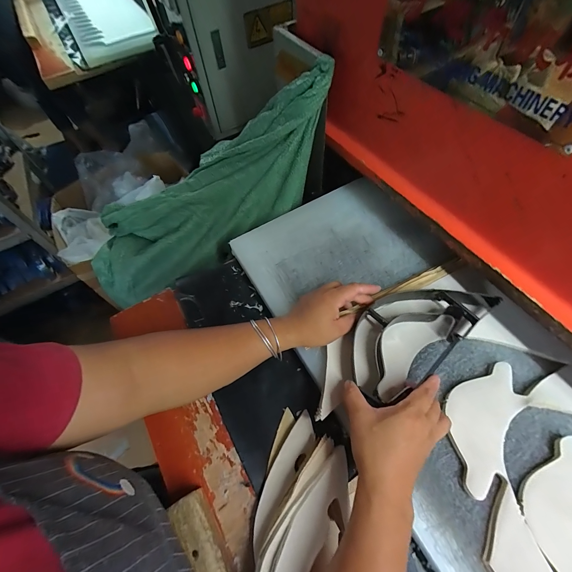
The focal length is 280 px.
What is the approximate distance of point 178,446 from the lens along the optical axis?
15.13 inches

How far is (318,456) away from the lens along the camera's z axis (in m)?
0.350

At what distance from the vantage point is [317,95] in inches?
18.07

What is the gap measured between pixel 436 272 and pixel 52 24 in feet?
5.120

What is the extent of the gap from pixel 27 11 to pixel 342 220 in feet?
4.823

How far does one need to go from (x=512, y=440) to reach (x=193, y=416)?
0.414m

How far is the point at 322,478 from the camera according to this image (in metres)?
0.334

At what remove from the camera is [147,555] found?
0.193 metres

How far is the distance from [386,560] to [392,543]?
0.014 meters

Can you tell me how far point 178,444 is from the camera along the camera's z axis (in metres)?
0.385

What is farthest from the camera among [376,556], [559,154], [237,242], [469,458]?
[237,242]

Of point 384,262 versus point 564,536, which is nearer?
point 564,536

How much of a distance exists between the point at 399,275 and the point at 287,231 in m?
0.214

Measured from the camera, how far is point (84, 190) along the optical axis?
1.197 m

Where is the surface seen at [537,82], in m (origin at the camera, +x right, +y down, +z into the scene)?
(0.235, -0.190, 0.264)

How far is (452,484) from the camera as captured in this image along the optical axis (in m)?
0.334

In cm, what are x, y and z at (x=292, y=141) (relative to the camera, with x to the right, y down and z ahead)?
(1.1, -26.0, 50.9)

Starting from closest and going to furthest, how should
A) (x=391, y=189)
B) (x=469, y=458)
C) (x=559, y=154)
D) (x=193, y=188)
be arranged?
(x=559, y=154)
(x=469, y=458)
(x=391, y=189)
(x=193, y=188)

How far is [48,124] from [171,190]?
6.904 ft

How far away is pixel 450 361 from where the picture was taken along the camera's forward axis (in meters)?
0.403

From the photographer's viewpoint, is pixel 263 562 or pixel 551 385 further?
pixel 551 385

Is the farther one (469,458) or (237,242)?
(237,242)

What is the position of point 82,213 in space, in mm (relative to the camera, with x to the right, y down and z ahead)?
(-854, -302, 1186)
